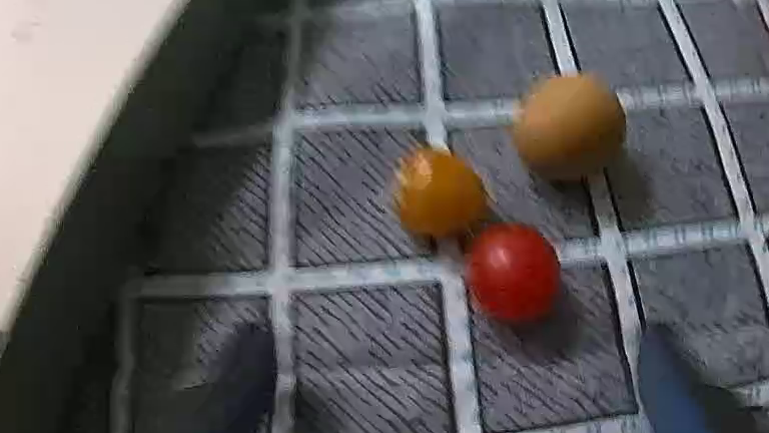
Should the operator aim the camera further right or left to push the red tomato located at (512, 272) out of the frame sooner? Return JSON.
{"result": "left"}

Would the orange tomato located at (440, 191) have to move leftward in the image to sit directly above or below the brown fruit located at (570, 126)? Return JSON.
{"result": "no"}

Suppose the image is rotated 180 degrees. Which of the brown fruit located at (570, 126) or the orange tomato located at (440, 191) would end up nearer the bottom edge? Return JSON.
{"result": "the brown fruit"}

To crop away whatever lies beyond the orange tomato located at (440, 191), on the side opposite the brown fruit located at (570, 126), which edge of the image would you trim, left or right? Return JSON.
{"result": "left"}

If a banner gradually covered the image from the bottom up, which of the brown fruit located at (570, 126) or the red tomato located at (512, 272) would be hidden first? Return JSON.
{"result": "the red tomato"}

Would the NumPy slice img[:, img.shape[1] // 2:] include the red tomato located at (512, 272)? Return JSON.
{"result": "yes"}

